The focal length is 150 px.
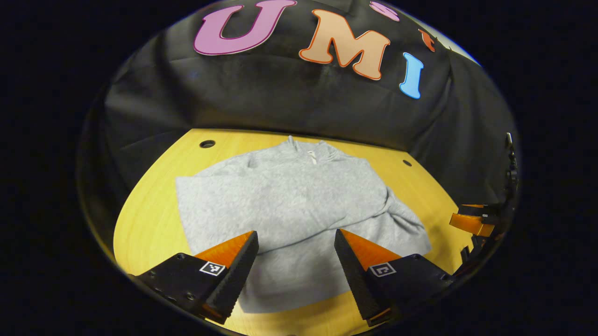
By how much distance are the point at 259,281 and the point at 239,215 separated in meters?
0.12

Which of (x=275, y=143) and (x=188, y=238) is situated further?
(x=275, y=143)

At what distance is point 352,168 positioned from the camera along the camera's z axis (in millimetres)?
392

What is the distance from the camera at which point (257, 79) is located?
1.189ft

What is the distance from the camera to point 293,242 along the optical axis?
7.58 inches

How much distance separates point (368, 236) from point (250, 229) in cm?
19.7

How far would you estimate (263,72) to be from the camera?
348 millimetres

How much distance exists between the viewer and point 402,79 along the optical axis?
0.38m

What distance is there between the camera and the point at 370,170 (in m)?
0.40

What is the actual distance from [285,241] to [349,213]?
0.429ft

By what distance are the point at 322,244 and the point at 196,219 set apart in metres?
0.20

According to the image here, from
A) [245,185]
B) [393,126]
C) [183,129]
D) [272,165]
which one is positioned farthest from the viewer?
[393,126]

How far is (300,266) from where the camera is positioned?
168 millimetres

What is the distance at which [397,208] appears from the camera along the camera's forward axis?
255 millimetres

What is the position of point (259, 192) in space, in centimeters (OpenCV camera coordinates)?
(-6.9, 4.2, 25.4)

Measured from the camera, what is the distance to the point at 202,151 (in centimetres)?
35.7

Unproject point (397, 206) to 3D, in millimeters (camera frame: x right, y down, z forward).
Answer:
(207, 85, 259)

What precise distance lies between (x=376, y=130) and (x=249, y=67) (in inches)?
21.59

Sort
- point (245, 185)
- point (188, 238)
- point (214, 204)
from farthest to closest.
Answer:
point (245, 185) → point (214, 204) → point (188, 238)

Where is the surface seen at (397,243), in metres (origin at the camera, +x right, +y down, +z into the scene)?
(0.184, 0.154, 0.204)

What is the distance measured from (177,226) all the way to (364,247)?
0.879ft

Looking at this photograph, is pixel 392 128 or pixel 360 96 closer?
pixel 360 96
